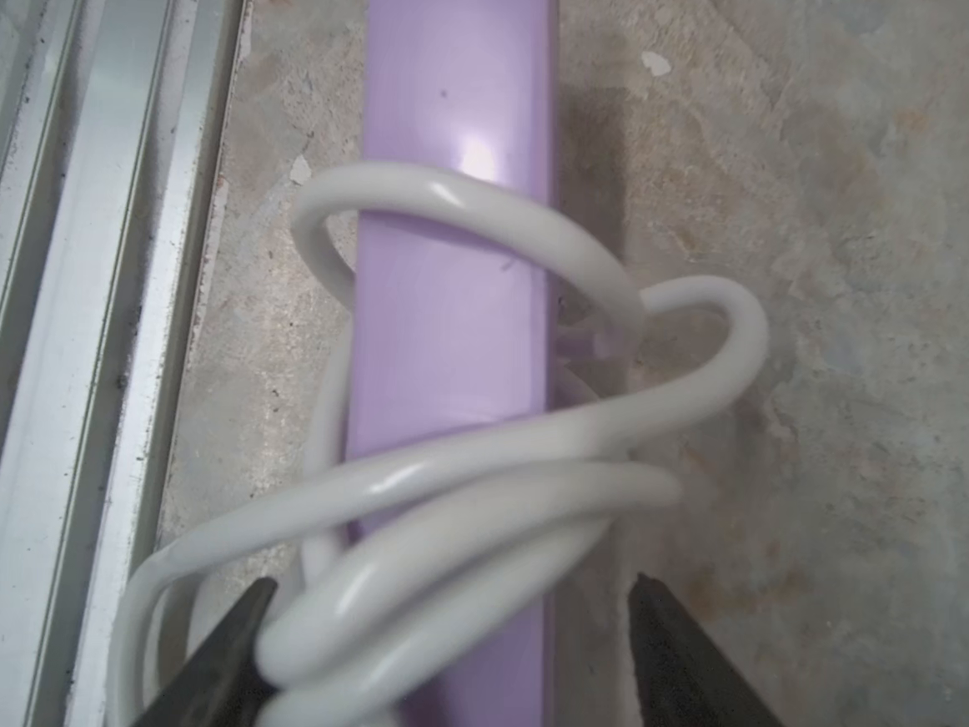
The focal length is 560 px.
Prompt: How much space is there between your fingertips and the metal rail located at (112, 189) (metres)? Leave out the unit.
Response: 0.146

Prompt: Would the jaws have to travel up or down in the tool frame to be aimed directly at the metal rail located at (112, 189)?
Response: up

